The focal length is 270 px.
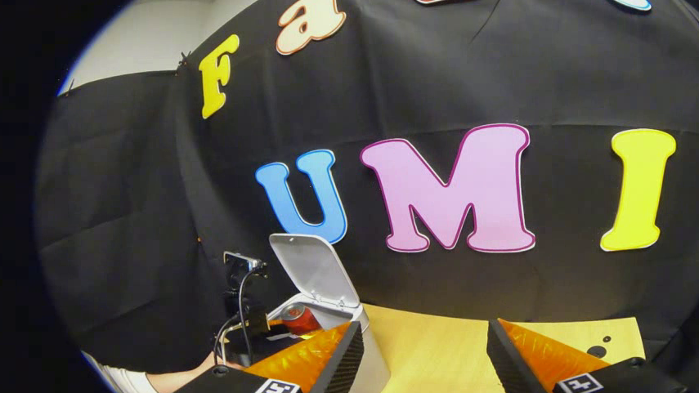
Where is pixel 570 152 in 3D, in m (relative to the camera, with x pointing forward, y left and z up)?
(0.352, -0.394, 0.103)

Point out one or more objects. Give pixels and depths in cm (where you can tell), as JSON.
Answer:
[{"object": "bin", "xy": [373, 380], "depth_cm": 46.4}, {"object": "can", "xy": [300, 319]}]

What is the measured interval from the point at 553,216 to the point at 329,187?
554mm

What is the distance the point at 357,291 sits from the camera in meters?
0.842

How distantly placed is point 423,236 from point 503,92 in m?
0.407

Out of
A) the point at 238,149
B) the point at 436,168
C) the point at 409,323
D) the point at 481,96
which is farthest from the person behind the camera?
the point at 238,149

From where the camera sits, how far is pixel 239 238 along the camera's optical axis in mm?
1079

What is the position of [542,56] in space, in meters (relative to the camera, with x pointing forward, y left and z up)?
(0.322, -0.326, 0.307)

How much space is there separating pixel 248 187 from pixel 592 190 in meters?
1.035

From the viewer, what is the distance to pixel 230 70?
0.806 m

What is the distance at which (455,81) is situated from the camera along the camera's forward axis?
0.440 m

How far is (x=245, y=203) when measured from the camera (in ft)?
3.284

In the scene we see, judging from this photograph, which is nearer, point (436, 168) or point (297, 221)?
point (436, 168)

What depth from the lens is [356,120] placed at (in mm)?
597

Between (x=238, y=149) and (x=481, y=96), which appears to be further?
(x=238, y=149)

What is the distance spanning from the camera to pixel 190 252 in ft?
3.082

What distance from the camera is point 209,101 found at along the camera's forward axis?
0.906 metres

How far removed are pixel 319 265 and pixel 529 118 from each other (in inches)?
19.84
